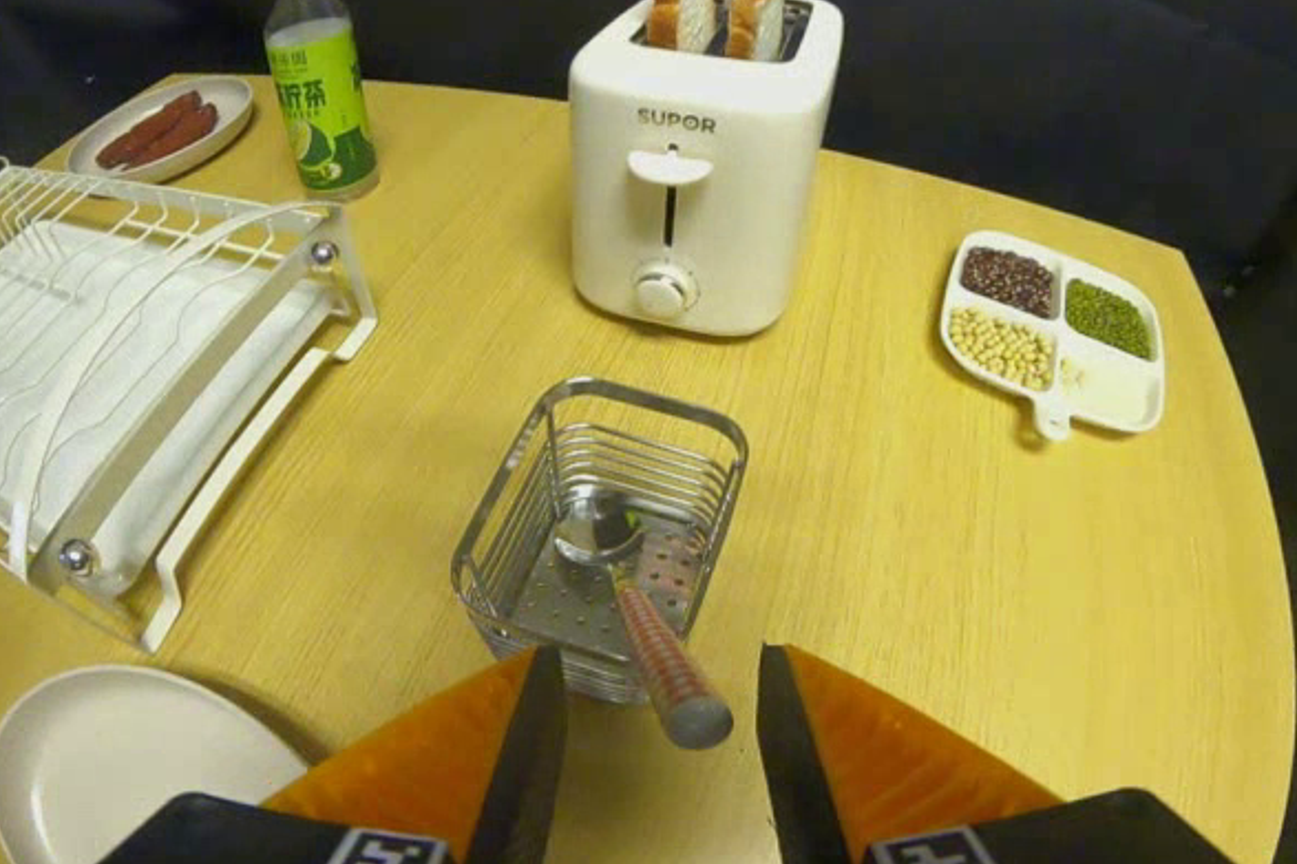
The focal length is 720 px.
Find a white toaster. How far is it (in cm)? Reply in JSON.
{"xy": [694, 124], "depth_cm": 29.4}
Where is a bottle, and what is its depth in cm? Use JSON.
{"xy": [312, 36], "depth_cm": 36.8}
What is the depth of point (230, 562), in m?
0.28
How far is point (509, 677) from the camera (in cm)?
12.7
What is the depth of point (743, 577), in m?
0.29
